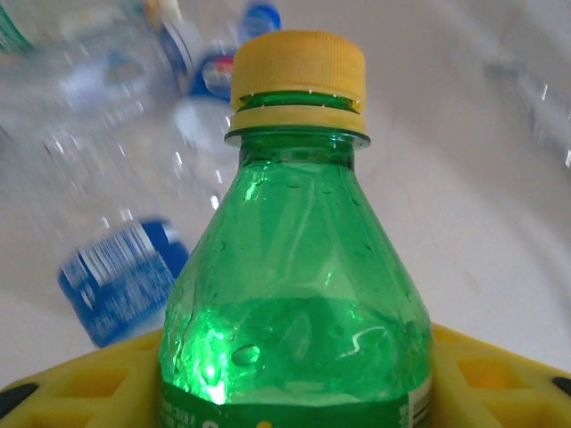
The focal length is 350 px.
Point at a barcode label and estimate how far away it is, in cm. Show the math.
Pixel: (118, 251)
Edges: (110, 236), (125, 267)
Span in the image = √((125 - 110)² + (267 - 236)²) = 34 px
Actual span ≈ 1.7 cm
Distance = focal length × actual span / span in the image = 350 × 1.7 / 34 = 17.5 cm
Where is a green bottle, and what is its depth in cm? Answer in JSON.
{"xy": [298, 323], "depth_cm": 6.1}
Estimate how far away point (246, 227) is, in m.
0.070
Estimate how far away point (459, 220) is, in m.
0.268
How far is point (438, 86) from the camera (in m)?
0.300
